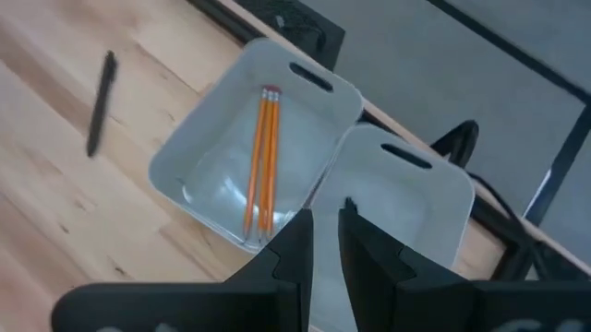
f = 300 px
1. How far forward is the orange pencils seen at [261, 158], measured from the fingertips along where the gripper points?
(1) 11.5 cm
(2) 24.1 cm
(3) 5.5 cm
(2) 24.1 cm
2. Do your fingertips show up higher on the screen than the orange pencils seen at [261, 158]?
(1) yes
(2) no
(2) no
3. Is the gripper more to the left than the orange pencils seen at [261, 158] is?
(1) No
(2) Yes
(1) No
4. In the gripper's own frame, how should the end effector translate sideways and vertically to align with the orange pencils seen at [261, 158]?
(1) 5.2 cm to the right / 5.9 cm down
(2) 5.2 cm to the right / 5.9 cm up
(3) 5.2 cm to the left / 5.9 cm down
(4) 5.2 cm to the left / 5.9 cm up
(3) 5.2 cm to the left / 5.9 cm down
